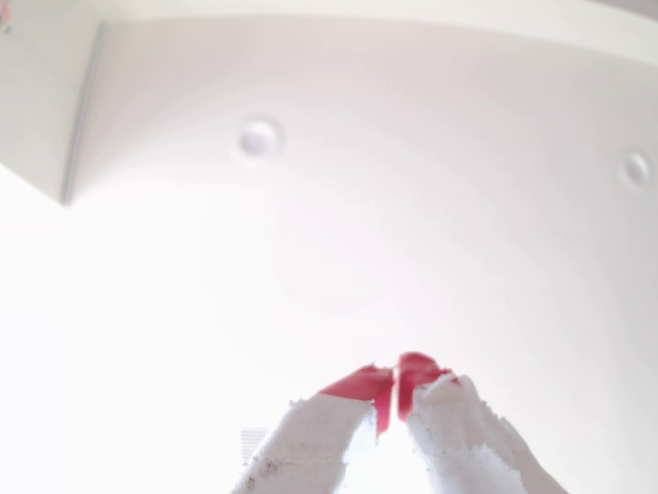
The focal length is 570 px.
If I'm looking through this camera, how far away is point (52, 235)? ~69.1 cm
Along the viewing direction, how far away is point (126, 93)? ~71.3 cm
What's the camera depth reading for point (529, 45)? ~72.8 cm
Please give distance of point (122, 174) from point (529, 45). ~59.3 cm
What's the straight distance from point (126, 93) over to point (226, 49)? ~15.1 cm
